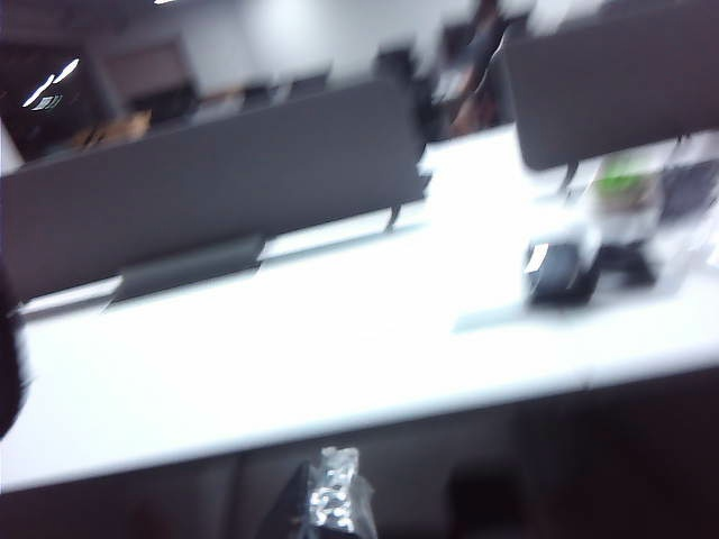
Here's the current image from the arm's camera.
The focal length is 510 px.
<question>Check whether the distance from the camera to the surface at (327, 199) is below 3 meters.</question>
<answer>yes</answer>
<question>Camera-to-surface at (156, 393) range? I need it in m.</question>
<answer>0.764</answer>
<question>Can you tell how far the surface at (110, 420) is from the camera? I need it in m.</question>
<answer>0.733</answer>
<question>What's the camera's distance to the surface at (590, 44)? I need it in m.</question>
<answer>1.039</answer>
